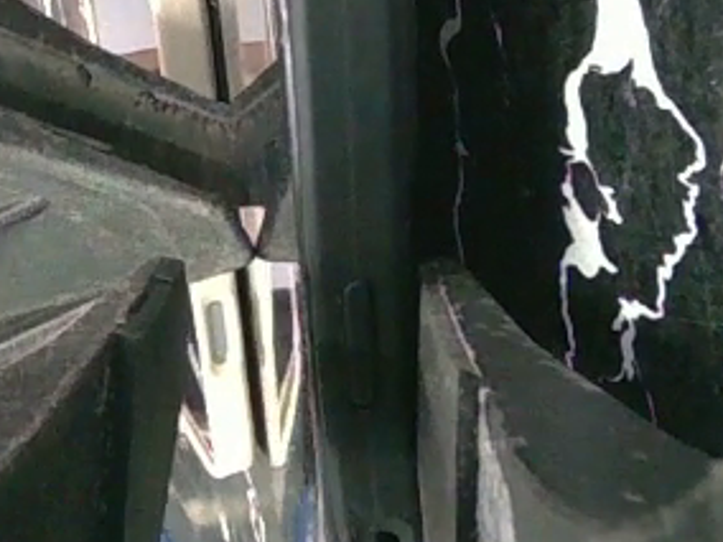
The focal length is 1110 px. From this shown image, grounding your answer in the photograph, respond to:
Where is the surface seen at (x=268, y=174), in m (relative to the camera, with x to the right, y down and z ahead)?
(-0.017, -0.018, 0.199)

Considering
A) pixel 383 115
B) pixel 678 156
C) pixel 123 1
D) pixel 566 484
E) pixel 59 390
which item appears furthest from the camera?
pixel 123 1

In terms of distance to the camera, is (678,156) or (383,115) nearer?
(678,156)

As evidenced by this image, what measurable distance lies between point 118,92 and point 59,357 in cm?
10.3

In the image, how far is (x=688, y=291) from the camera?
123 mm

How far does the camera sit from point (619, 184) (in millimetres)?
128

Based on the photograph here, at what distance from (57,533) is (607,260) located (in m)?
0.08

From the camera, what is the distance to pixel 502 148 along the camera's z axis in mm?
150

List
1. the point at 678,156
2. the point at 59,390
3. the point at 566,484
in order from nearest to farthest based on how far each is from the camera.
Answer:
the point at 566,484 < the point at 59,390 < the point at 678,156

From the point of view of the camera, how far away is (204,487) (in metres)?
0.40

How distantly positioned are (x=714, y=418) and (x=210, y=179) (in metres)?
0.10

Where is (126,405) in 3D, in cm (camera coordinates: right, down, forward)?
(-2.2, 1.3, 10.7)

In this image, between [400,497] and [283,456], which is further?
[283,456]

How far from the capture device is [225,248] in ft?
0.61

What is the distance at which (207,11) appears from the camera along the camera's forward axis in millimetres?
245

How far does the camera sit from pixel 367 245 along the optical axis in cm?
14.4

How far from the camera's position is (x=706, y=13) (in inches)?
4.20

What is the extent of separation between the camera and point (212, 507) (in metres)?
0.40

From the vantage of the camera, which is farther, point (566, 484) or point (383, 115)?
point (383, 115)

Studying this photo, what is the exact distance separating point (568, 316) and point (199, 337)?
154 mm

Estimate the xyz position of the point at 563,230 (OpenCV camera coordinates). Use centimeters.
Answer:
(2.6, -0.5, 14.2)

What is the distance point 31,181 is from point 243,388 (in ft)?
0.41

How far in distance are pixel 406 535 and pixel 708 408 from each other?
52 millimetres
